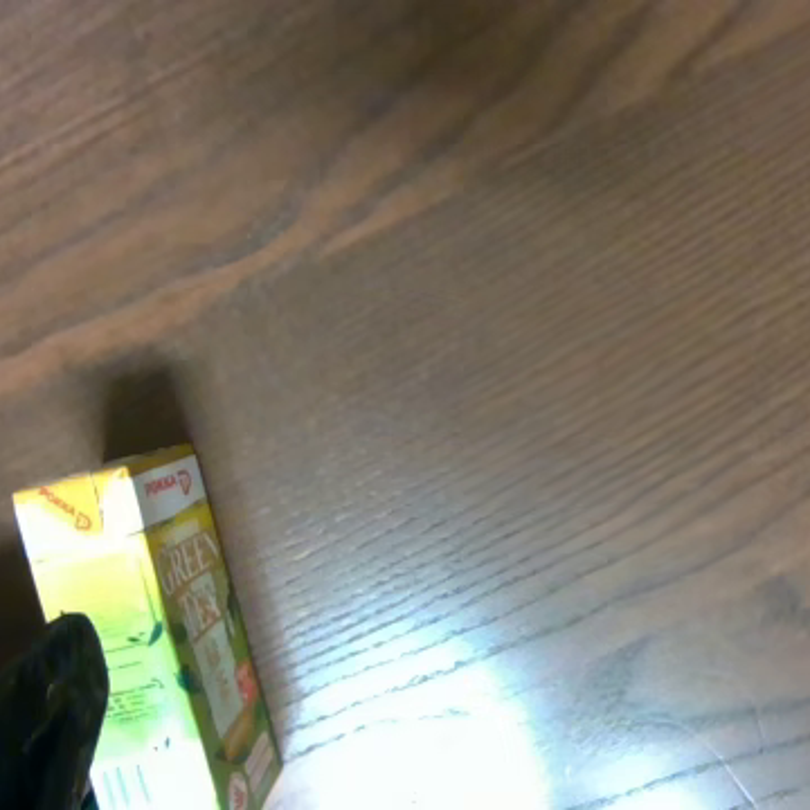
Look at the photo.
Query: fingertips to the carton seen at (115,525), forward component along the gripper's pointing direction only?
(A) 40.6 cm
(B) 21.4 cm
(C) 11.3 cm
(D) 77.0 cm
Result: C
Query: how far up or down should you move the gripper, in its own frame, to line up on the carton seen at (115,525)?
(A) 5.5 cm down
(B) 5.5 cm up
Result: A
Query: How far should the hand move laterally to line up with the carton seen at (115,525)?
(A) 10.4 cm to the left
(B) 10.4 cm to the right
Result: A
